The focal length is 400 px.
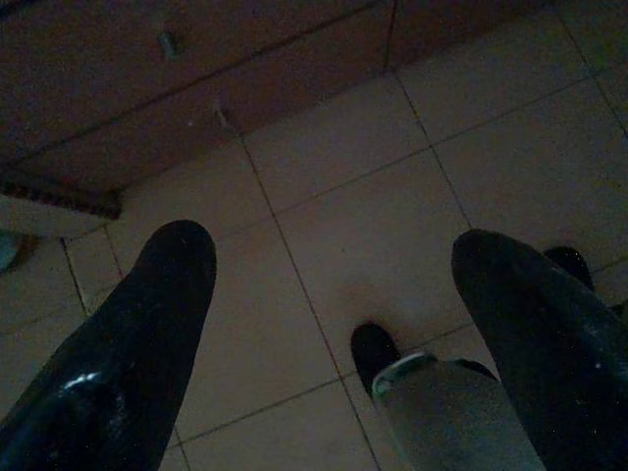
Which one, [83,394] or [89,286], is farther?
[89,286]

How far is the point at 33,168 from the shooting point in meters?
0.500

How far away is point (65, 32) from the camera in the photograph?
331 millimetres

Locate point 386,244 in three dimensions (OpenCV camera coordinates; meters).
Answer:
(0.110, 0.016, 0.645)

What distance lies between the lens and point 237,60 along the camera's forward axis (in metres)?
0.468

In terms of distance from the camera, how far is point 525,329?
0.234 feet

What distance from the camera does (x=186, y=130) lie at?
1.918 ft

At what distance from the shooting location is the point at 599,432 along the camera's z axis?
0.056 metres

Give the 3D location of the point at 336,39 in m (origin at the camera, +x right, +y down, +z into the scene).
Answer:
(0.024, -0.253, 0.516)

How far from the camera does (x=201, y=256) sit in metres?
0.091

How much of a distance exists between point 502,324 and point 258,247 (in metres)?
0.594

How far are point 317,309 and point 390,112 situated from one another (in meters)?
0.347

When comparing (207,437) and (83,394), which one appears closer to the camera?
(83,394)

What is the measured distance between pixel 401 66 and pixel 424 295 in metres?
0.386

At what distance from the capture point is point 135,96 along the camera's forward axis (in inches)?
17.91

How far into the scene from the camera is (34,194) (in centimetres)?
51.4

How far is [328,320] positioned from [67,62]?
0.478 m

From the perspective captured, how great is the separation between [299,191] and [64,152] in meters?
0.333

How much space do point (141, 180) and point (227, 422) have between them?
0.427 m

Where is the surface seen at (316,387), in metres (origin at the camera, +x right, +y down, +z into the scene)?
(-0.002, 0.241, 0.632)

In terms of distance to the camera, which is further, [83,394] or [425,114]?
[425,114]
